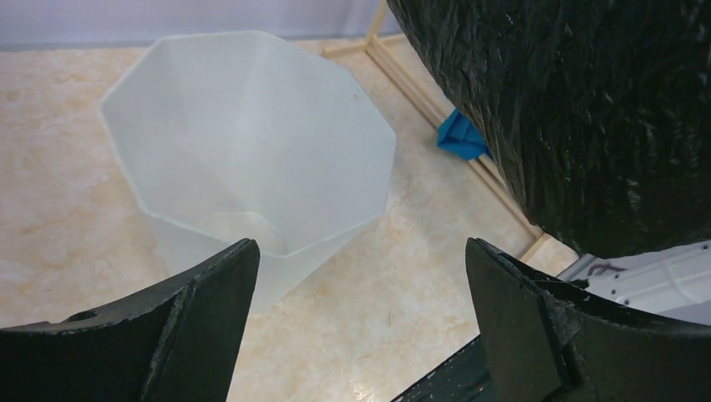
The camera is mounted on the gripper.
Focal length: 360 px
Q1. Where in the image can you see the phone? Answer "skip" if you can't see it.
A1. skip

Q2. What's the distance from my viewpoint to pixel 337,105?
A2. Around 0.361 m.

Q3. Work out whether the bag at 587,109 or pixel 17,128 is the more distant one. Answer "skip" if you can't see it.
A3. Pixel 17,128.

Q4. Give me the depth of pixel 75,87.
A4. Around 0.552 m.

